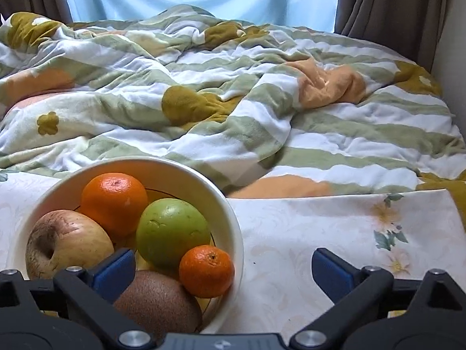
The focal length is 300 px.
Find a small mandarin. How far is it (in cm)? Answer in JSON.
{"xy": [206, 270], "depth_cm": 17.6}
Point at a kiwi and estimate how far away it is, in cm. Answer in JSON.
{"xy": [157, 305], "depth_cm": 16.7}
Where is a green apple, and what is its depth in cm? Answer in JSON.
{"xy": [173, 233], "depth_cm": 19.5}
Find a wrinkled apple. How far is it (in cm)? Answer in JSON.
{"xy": [67, 243], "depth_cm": 17.1}
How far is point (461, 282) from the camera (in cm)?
19.0
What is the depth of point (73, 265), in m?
0.168
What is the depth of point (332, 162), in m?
0.540
